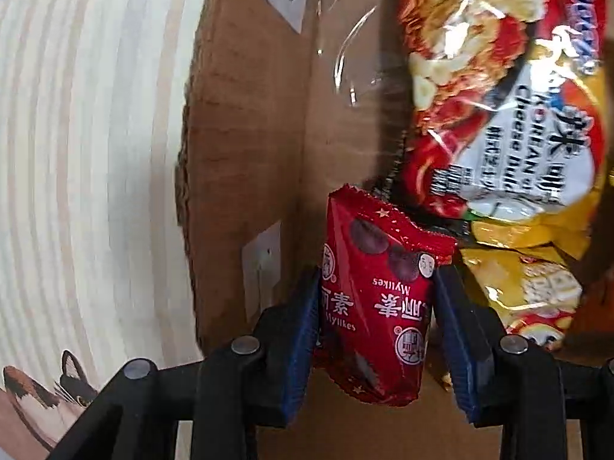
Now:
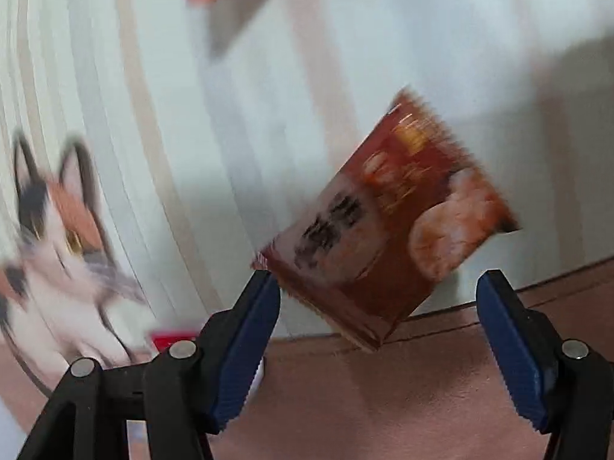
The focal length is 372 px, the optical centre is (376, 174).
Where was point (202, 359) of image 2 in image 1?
on the gripper
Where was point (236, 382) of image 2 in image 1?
on the gripper
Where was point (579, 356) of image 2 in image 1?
on the gripper
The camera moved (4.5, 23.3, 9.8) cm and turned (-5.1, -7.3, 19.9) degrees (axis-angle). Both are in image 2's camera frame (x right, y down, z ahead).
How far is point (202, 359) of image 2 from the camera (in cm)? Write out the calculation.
In image 1: it moves with the camera, so can't triangulate
Depth by eye ≈ 6.8 cm
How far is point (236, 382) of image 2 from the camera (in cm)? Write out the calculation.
In image 1: it moves with the camera, so can't triangulate
Depth by eye ≈ 6.8 cm
